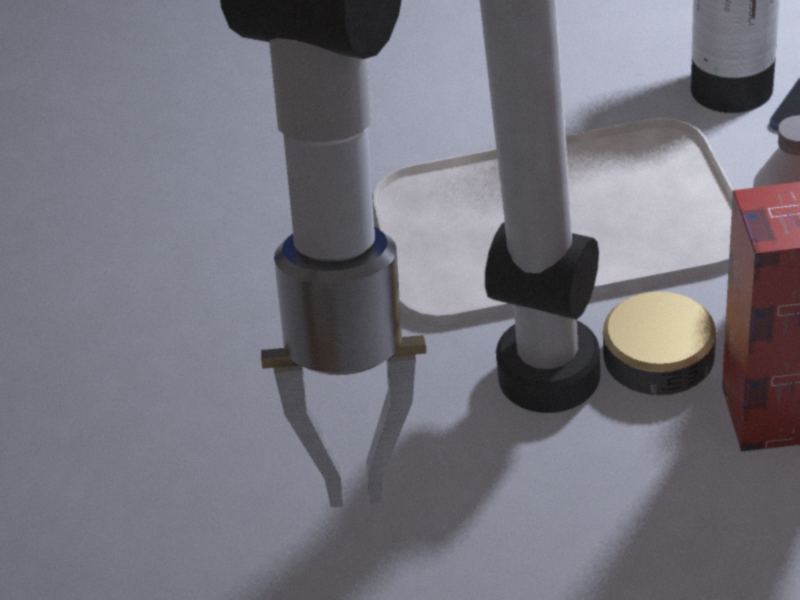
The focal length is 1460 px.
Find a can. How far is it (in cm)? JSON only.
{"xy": [659, 343], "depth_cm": 109.7}
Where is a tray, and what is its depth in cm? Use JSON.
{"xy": [616, 200], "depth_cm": 126.9}
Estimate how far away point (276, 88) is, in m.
0.693
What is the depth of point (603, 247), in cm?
122.8
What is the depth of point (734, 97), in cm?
133.1
